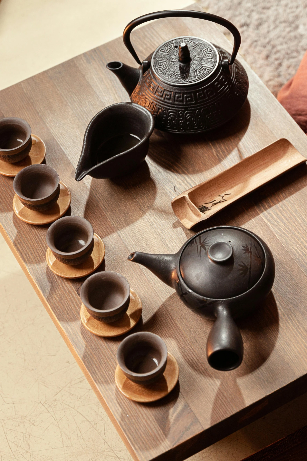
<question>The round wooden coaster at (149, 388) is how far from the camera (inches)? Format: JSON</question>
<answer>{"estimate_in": 31.2}</answer>
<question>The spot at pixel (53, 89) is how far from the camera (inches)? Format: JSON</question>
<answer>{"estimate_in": 42.7}</answer>
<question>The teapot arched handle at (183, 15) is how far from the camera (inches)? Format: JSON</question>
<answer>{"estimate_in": 35.4}</answer>
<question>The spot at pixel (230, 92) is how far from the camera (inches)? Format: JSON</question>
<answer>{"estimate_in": 37.8}</answer>
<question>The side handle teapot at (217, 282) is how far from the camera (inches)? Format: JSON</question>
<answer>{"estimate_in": 31.0}</answer>
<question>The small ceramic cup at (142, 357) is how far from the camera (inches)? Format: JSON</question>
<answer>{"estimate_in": 32.0}</answer>
